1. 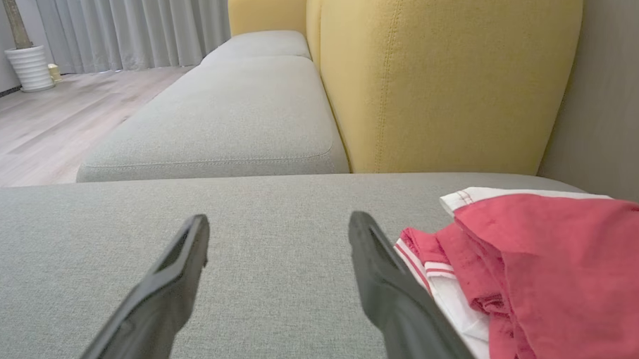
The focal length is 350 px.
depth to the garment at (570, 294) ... 21.2 centimetres.
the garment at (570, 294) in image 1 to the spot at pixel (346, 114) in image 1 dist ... 61.3 centimetres.
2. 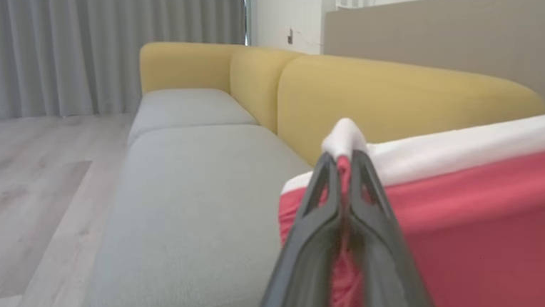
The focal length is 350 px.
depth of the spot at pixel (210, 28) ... 360.5 centimetres.
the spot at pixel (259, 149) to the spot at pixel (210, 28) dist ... 272.4 centimetres.
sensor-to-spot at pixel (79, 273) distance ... 124.8 centimetres.
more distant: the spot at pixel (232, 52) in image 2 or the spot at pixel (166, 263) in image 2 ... The spot at pixel (232, 52) in image 2.
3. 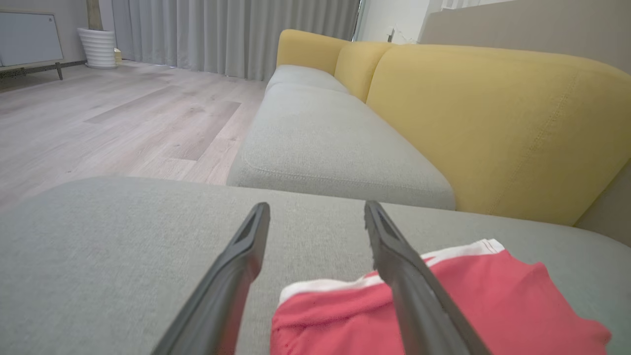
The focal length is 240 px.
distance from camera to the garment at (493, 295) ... 23.6 centimetres.
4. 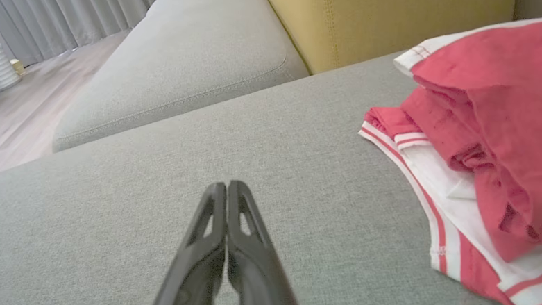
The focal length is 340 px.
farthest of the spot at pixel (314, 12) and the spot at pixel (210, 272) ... The spot at pixel (314, 12).
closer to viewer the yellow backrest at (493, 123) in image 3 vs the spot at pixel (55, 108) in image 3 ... The yellow backrest at (493, 123) in image 3.
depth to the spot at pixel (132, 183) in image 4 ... 34.5 centimetres.
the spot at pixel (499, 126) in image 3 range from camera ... 55.9 centimetres.
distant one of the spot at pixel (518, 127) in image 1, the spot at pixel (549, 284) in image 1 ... The spot at pixel (518, 127) in image 1.
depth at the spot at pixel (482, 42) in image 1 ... 53.6 centimetres.
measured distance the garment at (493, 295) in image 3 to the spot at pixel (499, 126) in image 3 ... 48.5 centimetres.
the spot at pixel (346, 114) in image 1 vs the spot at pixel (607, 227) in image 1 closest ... The spot at pixel (607, 227) in image 1.
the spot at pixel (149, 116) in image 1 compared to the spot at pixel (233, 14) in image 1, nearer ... The spot at pixel (149, 116) in image 1.
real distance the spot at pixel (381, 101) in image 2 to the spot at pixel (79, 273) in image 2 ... 109.3 centimetres.
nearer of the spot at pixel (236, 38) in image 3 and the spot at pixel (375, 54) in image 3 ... The spot at pixel (375, 54) in image 3.
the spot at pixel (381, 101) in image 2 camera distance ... 81.7 centimetres.
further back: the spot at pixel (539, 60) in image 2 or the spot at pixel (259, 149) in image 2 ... The spot at pixel (259, 149) in image 2.
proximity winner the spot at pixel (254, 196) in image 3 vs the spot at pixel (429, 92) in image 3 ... The spot at pixel (254, 196) in image 3.
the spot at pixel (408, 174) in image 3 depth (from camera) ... 59.0 centimetres.
